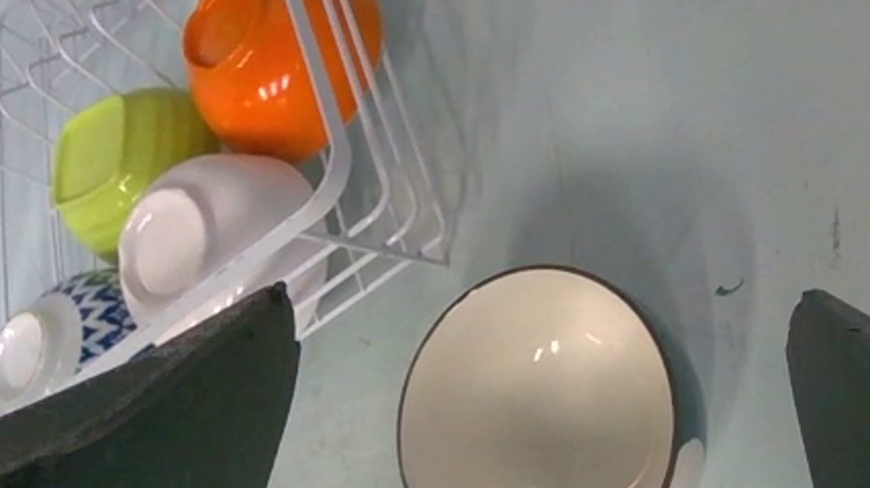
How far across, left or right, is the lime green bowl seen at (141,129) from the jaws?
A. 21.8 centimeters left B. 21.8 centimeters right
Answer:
A. 21.8 centimeters left
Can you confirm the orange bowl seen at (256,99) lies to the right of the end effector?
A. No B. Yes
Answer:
A. No
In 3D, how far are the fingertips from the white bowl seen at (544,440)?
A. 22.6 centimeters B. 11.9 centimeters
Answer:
A. 22.6 centimeters
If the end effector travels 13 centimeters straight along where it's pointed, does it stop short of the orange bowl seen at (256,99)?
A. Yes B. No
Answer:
A. Yes
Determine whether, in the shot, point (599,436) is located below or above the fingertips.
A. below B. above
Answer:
A. below
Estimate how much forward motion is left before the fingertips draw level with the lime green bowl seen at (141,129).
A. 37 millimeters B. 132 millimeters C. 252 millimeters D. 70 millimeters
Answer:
C. 252 millimeters
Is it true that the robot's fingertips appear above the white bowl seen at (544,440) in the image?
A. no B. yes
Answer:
B. yes
